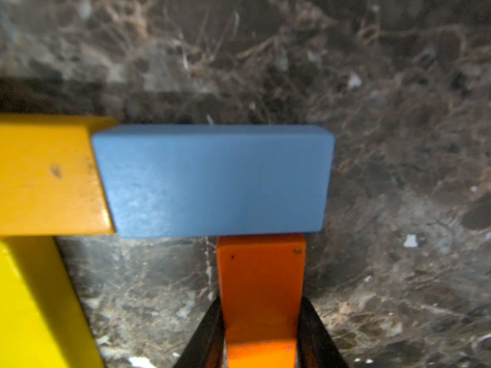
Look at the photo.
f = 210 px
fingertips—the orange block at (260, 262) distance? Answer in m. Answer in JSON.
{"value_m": 0.034}
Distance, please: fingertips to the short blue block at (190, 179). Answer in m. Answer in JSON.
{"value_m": 0.067}
